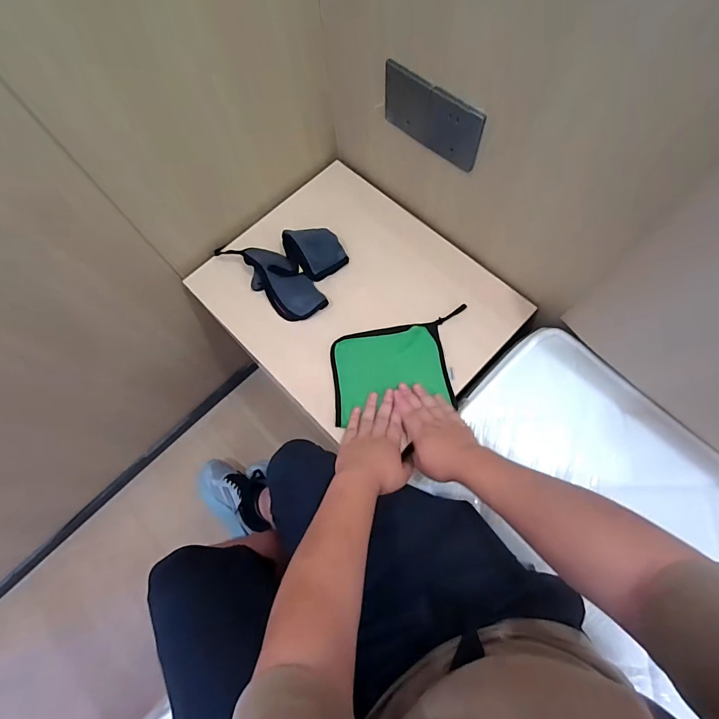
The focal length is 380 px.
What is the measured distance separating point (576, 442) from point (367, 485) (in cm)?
33.7

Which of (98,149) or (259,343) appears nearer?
(98,149)

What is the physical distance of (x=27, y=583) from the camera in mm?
980

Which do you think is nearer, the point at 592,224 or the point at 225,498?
the point at 592,224

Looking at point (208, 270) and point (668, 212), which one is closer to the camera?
point (668, 212)

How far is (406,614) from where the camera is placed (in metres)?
0.426

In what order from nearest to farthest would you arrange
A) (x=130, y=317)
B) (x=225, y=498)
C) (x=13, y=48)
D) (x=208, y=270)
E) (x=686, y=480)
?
1. (x=13, y=48)
2. (x=686, y=480)
3. (x=208, y=270)
4. (x=130, y=317)
5. (x=225, y=498)

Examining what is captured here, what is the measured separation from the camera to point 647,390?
0.565 m

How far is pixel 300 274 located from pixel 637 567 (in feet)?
1.923

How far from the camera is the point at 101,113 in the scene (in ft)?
1.541

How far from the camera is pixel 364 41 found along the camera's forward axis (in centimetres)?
53.1

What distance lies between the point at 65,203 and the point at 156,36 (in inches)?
9.38

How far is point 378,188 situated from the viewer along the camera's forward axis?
2.500 feet

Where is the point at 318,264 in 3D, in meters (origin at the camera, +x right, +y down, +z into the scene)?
(-0.072, -0.166, 0.668)

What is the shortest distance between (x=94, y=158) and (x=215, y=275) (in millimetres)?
236

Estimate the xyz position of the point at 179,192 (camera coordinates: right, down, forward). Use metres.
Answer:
(-0.283, -0.263, 0.600)

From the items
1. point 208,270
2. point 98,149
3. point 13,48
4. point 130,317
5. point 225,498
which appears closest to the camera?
point 13,48

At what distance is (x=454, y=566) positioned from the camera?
44.8cm

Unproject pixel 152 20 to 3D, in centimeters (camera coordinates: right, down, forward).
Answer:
(-24.7, -40.6, 45.6)

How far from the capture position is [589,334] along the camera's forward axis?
59.8 centimetres

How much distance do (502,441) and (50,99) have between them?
71.2 centimetres

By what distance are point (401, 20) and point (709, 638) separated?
665 millimetres

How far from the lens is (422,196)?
68.9cm
